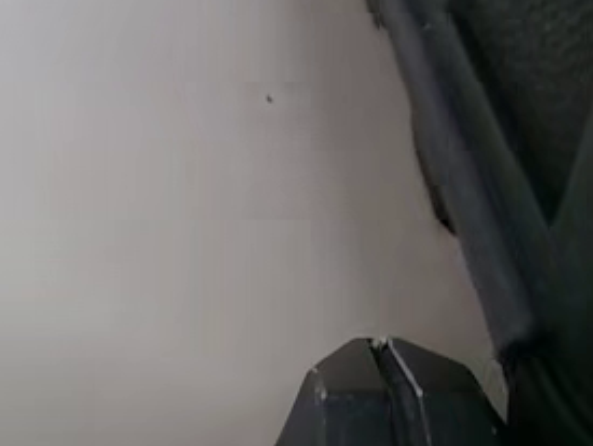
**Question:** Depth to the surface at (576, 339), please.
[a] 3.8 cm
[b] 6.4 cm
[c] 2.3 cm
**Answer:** [b] 6.4 cm

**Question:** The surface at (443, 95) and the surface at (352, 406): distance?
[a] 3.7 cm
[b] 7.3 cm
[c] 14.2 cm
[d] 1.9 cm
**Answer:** [a] 3.7 cm

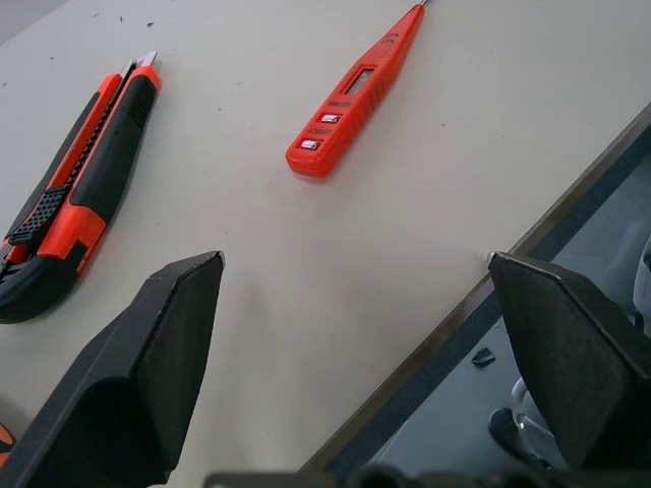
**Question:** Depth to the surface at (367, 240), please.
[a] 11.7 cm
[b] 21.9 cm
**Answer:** [a] 11.7 cm

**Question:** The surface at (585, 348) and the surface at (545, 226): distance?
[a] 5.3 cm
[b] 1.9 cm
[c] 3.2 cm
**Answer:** [a] 5.3 cm

